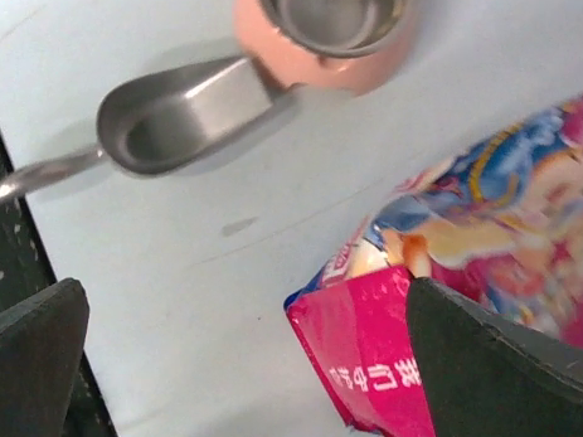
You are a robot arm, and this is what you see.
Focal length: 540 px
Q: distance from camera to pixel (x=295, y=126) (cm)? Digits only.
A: 47.1
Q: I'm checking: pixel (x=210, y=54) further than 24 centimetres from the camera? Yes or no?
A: yes
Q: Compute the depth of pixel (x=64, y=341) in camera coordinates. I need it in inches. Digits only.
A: 5.1
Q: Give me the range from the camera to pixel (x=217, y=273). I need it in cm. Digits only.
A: 44.0
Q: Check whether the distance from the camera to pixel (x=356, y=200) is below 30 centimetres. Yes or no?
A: no
